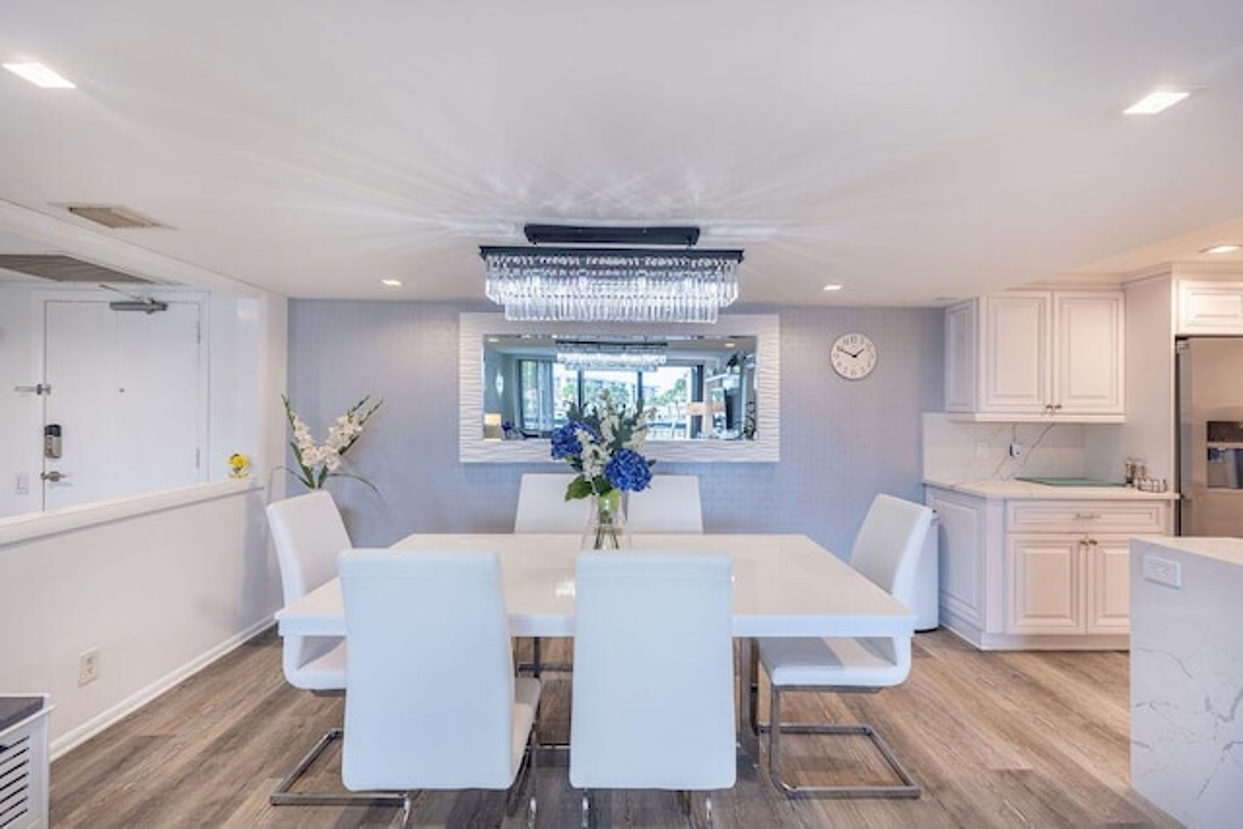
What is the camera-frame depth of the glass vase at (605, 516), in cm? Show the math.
Edge pixels: (613, 490), (613, 550)
True size across the line of sight ≈ 23.5 cm
Size in pixels = 550 − 490 = 60 px
Focal length ≈ 590 px
Depth = focal length × true size ÷ size in pixels = 590 × 23.5 ÷ 60 = 231.1 cm
